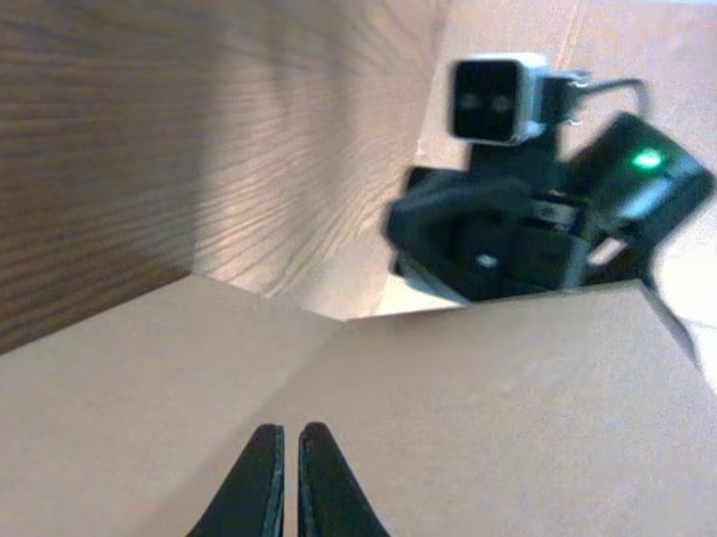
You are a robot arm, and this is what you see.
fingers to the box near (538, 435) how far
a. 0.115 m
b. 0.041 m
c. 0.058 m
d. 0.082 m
d. 0.082 m
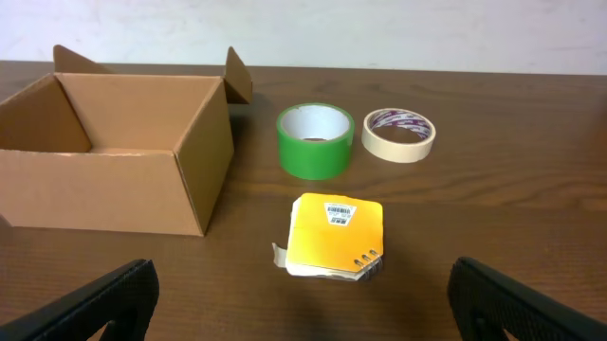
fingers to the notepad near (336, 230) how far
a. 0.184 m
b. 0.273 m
a. 0.184 m
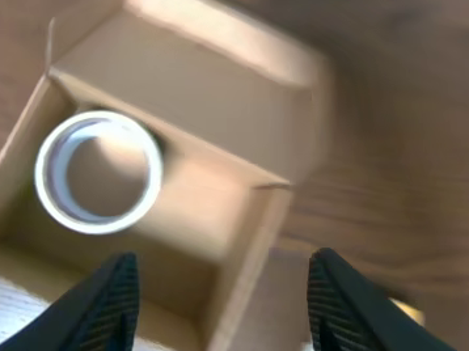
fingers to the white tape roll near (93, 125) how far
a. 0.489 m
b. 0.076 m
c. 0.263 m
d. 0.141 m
c. 0.263 m
